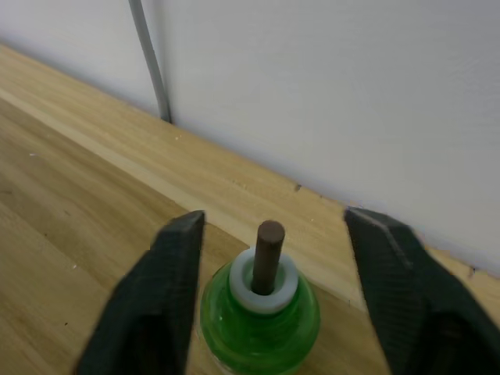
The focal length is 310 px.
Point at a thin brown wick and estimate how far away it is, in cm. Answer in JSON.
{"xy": [269, 255], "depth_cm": 8.7}
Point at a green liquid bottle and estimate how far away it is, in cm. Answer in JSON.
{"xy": [258, 316], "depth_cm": 9.2}
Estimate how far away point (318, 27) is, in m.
0.142
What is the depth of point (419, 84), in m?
0.135
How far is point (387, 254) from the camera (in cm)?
7.5
